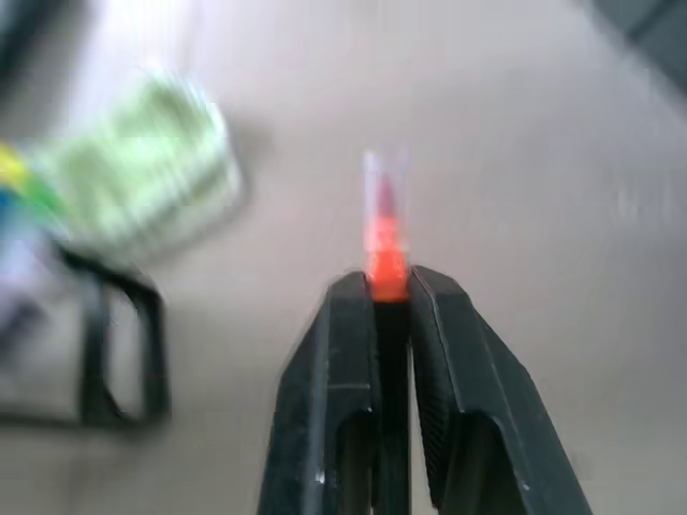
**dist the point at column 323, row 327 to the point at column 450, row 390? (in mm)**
approx. 22 millimetres

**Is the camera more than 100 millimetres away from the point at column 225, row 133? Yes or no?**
yes

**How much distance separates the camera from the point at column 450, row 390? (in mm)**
approx. 61 millimetres

